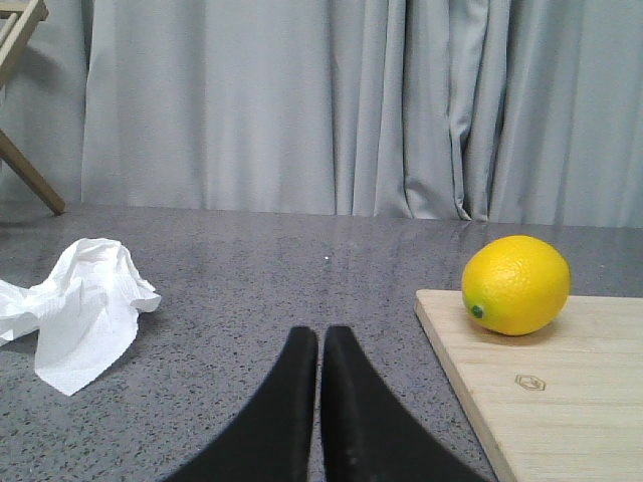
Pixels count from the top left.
Input: between the surface at (622, 94) and the surface at (85, 400) which is further from camera
Output: The surface at (622, 94)
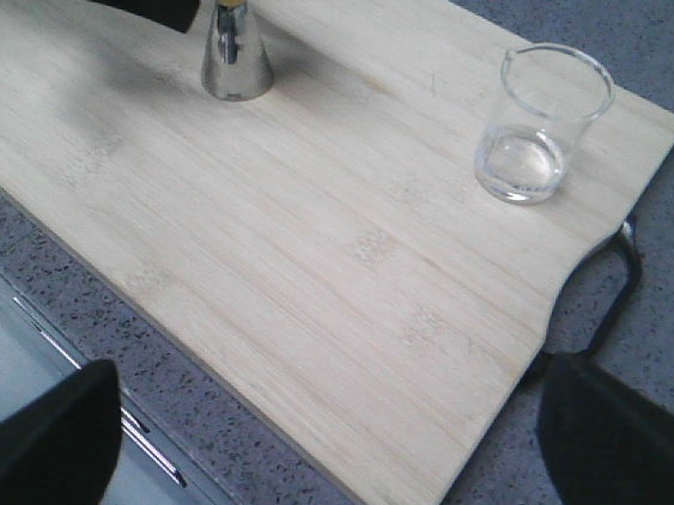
Input: between the surface at (462, 231) and the surface at (8, 24) which is further from camera
Output: The surface at (8, 24)
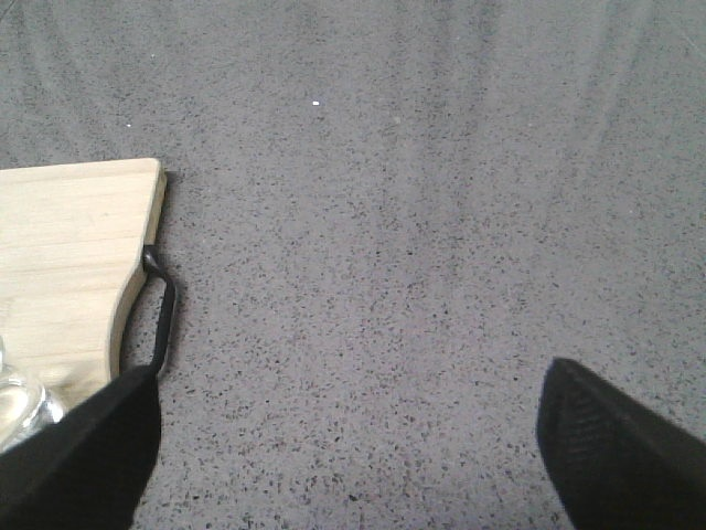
Input: between the surface at (531, 297) and the surface at (245, 84) which is further from camera
Output: The surface at (245, 84)
